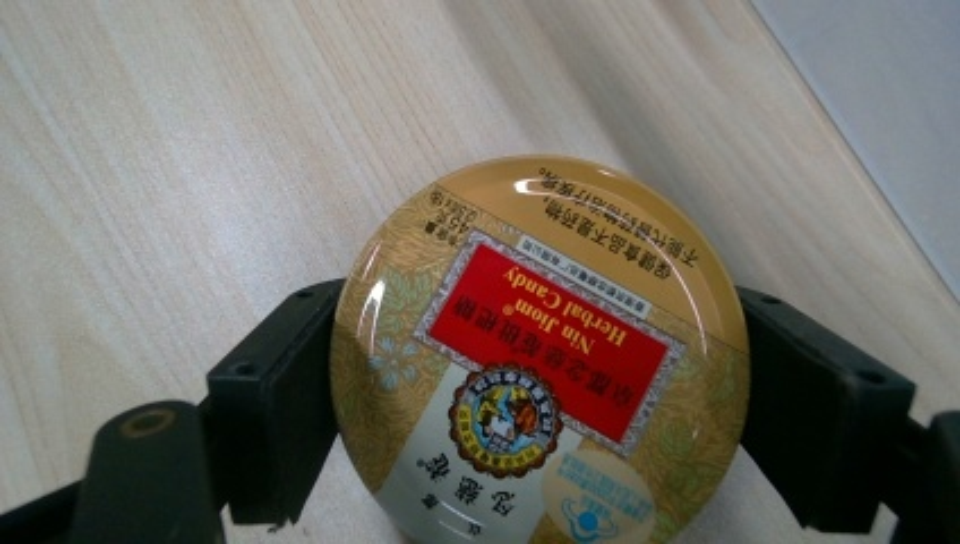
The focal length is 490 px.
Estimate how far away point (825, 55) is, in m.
0.112
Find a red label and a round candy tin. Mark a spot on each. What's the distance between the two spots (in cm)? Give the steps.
Red label: at (510, 320), depth: about 8.2 cm
Round candy tin: at (542, 368), depth: about 8.1 cm
Difference in the image plane: about 0.9 cm
Depth difference = 8.2 - 8.1 = 0.1 cm
Total distance = sqrt(difference in the image plane^2 + depth difference^2) = sqrt(0.9^2 + 0.1^2) = 0.9 cm
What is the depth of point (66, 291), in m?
0.107
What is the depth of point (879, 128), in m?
0.110
